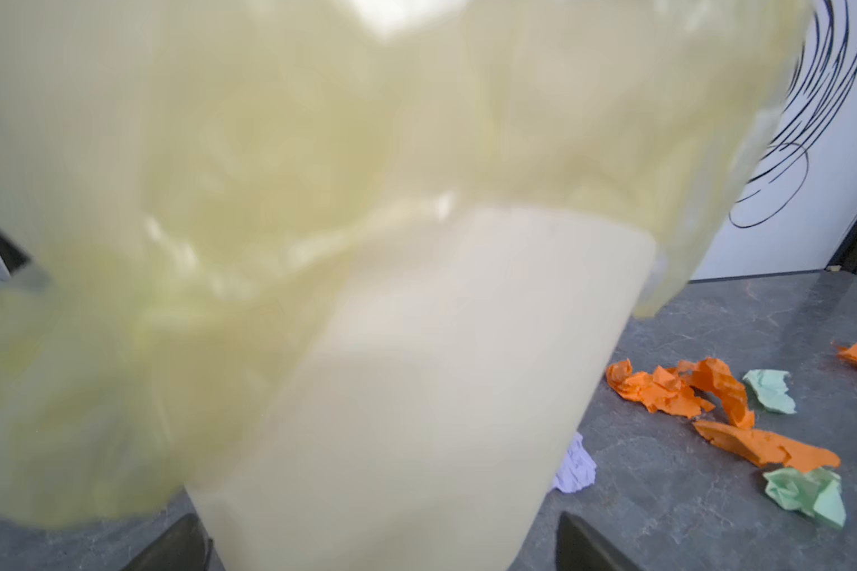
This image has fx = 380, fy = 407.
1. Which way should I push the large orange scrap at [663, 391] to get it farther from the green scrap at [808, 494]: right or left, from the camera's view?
left
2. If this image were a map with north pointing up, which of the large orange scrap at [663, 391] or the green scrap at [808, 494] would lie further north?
the large orange scrap
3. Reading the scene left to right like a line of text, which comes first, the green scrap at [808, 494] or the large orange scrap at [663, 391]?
the large orange scrap
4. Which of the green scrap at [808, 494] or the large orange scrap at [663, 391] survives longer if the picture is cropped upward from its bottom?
the large orange scrap
